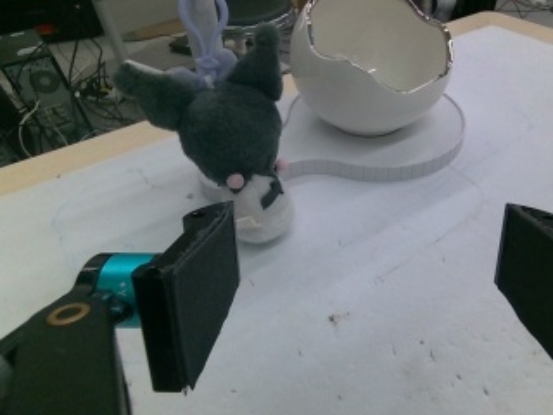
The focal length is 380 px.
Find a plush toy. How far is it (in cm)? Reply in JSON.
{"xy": [220, 114], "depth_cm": 20.7}
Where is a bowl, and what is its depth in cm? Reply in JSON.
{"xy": [370, 47], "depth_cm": 35.3}
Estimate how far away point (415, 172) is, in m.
0.306
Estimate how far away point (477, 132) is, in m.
0.358
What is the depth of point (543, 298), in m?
0.085
